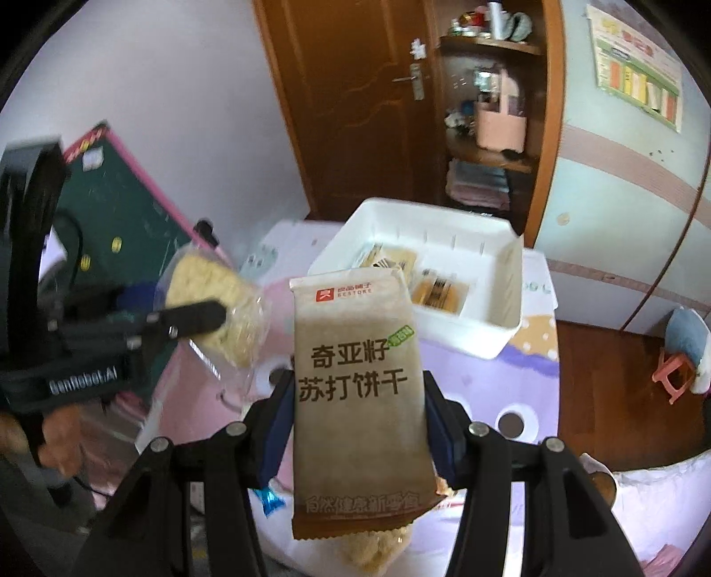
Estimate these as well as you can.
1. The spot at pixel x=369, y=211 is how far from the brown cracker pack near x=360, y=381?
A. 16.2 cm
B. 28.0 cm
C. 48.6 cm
C
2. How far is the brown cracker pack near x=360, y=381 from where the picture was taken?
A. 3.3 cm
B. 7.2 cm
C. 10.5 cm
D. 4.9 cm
C
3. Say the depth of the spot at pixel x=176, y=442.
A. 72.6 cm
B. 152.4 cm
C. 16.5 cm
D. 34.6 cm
D
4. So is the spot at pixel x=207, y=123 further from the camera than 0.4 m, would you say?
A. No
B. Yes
B
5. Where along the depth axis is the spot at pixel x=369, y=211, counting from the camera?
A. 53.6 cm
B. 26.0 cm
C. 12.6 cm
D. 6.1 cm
A
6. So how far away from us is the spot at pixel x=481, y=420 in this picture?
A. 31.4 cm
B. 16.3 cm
A
